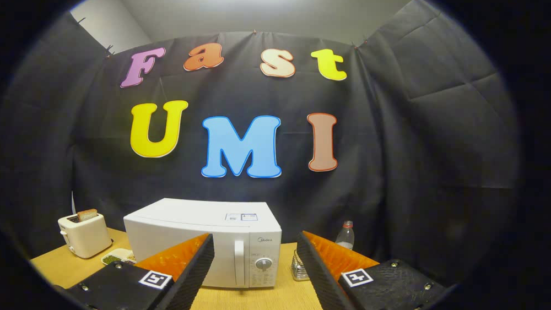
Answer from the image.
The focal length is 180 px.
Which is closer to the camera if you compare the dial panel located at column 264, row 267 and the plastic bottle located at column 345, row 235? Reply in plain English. Comparing the dial panel located at column 264, row 267 with the plastic bottle located at column 345, row 235, the nearer to the camera is the dial panel.
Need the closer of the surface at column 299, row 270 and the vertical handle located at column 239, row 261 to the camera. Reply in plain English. Out of the surface at column 299, row 270 and the vertical handle located at column 239, row 261, closest to the camera is the vertical handle located at column 239, row 261.
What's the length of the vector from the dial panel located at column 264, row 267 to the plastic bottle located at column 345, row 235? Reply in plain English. Between the dial panel located at column 264, row 267 and the plastic bottle located at column 345, row 235, the distance is 253 mm.
